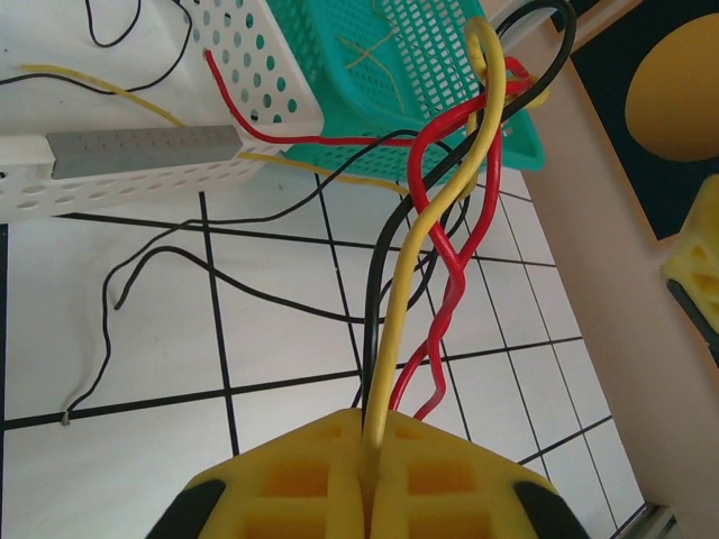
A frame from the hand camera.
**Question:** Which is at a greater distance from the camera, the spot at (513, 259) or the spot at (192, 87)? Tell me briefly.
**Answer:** The spot at (513, 259).

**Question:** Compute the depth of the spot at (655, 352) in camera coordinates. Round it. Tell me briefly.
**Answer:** 57 cm.

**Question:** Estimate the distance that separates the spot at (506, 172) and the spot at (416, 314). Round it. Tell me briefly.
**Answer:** About 33 cm.

